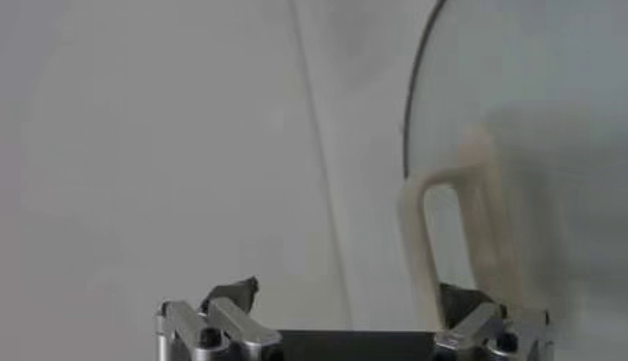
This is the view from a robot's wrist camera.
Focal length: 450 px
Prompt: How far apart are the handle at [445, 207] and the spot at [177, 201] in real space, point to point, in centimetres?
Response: Around 36.3 cm.

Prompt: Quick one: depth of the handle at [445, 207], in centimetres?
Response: The depth is 31.5 cm.

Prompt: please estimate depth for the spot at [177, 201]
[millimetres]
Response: The spot at [177, 201] sits about 566 mm away.

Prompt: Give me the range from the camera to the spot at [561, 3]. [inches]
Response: 7.5 in from the camera.

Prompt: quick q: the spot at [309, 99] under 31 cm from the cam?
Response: No.

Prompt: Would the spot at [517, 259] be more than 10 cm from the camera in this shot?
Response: Yes.

